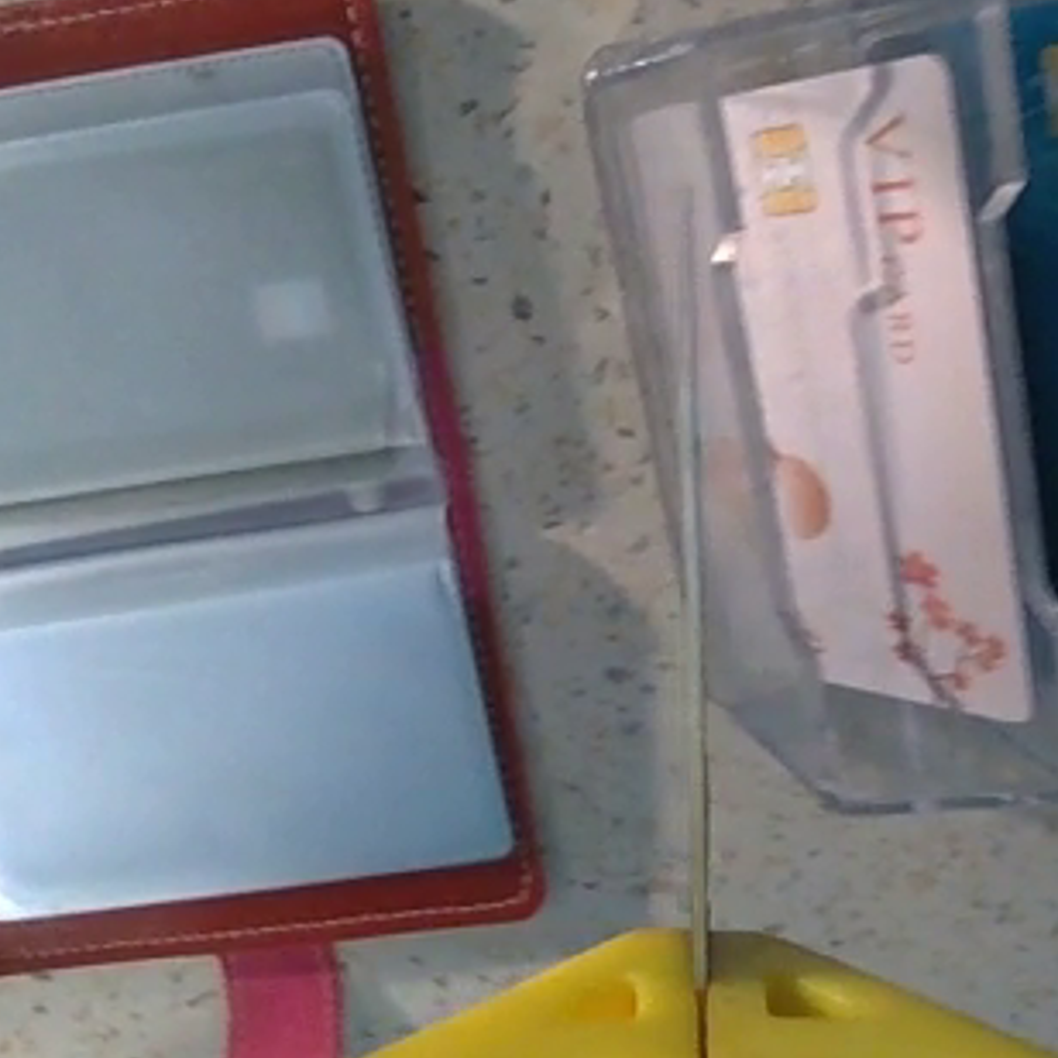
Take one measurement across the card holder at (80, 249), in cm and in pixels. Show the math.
Physical span ≈ 15.4 cm
Opposite edges: (18, 7), (216, 945)
Span in pixels = √((216 - 18)² + (945 - 7)²) = 959 px
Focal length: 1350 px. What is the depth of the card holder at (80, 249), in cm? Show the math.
Depth = focal length × physical span / span in pixels = 1350 × 15.4 / 959 = 21.7 cm
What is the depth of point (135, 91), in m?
0.192
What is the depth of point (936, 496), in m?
0.174
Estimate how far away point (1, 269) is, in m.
0.199
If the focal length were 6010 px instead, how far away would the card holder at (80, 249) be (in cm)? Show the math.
Depth = focal length × physical span / span in pixels = 6010 × 15.4 / 959 = 96.5 cm
